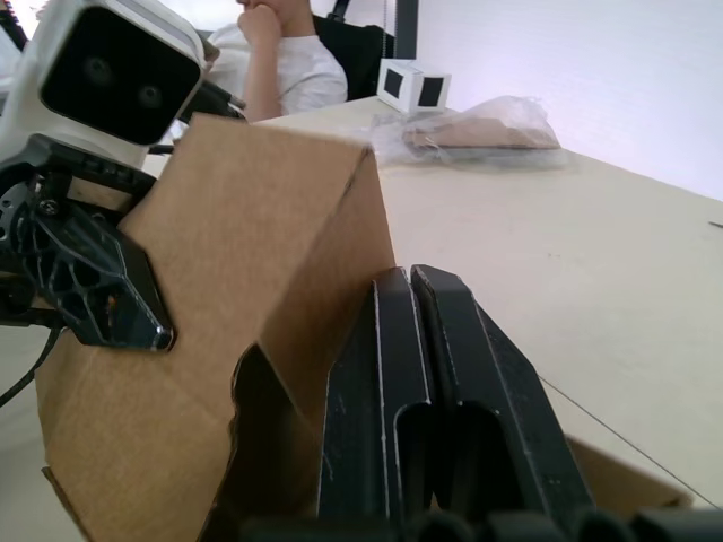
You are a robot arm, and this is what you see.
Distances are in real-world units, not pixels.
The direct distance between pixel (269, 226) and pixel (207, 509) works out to 5.5 cm.
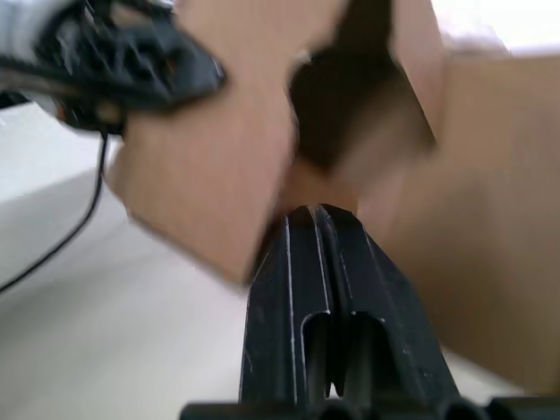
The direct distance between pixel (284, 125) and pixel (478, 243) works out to 5.9 cm.
